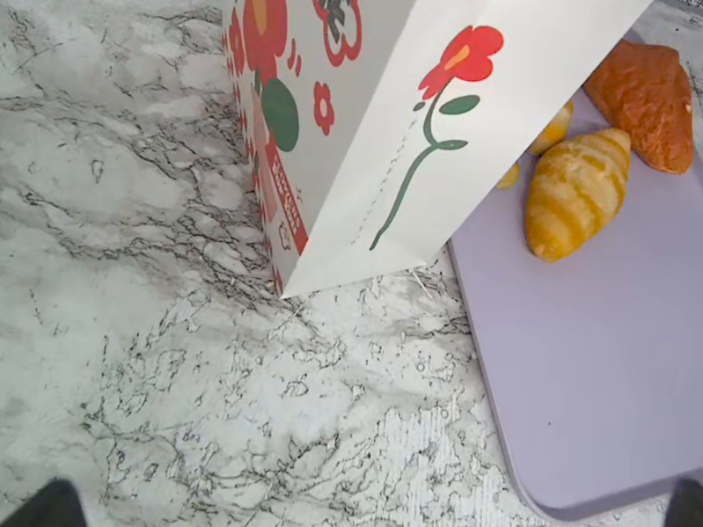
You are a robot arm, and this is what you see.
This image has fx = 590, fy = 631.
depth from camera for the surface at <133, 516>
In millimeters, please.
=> 337 mm
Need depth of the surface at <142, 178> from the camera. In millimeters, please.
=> 397 mm
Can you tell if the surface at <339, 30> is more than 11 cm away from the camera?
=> Yes
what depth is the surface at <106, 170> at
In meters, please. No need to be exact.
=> 0.39 m
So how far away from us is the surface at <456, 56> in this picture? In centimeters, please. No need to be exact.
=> 22 cm
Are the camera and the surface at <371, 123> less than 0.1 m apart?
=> No
